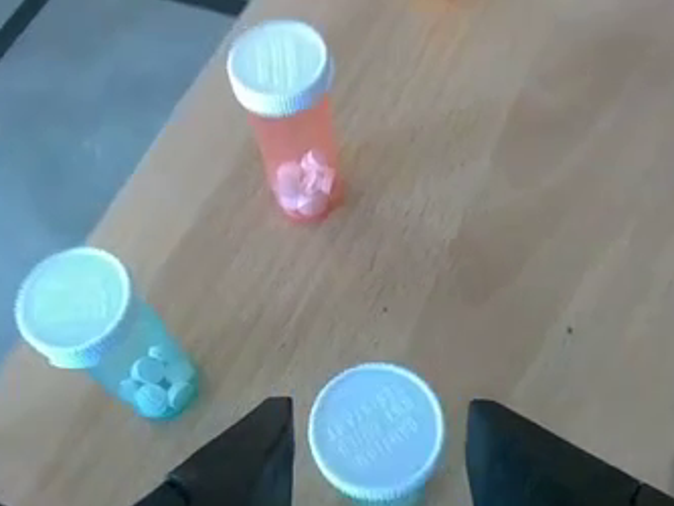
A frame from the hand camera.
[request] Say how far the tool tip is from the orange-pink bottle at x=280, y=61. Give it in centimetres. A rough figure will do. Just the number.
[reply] 11
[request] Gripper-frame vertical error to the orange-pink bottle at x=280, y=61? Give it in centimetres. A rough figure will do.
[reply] 6 up
